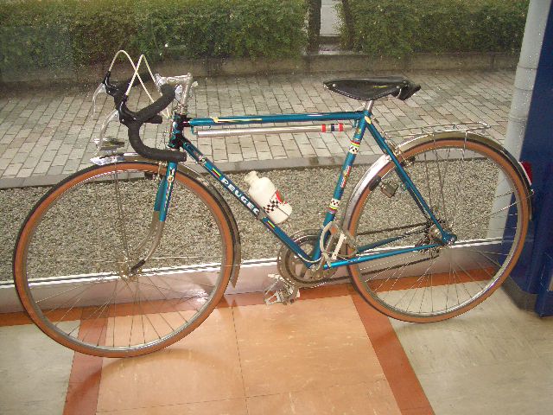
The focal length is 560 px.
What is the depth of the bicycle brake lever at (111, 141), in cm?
141.7
